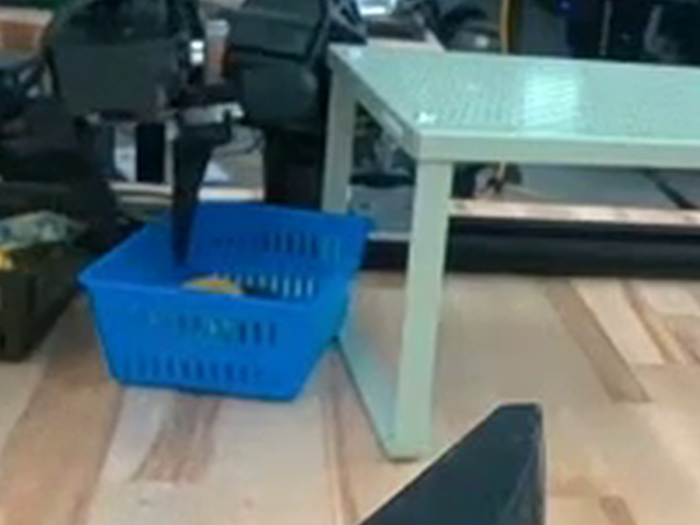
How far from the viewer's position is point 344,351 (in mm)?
638

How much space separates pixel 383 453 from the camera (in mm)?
529

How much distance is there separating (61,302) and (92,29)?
15.5 cm

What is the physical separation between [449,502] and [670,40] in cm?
440.3

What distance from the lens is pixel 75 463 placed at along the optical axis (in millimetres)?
514

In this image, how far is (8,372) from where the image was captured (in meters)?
0.598

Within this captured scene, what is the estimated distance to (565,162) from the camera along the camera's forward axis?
481 mm

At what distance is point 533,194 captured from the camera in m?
0.928

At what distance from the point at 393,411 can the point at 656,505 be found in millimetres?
137

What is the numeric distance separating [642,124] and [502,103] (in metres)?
0.070

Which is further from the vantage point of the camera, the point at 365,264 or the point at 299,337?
the point at 365,264

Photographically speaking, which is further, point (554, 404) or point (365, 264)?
point (365, 264)

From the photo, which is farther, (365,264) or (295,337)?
(365,264)

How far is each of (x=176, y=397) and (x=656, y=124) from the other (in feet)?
0.869

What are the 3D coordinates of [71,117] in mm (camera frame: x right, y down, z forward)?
(-136, -73, 624)

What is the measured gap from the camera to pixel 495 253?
0.773 m

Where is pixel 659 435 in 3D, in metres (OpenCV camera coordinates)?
(0.152, 0.085, 0.548)

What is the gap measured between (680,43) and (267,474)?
13.266 ft

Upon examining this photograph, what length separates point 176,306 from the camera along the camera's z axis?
56.3 centimetres

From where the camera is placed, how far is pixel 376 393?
58.6cm

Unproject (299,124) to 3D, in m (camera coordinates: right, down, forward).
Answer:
(-0.028, -0.086, 0.735)
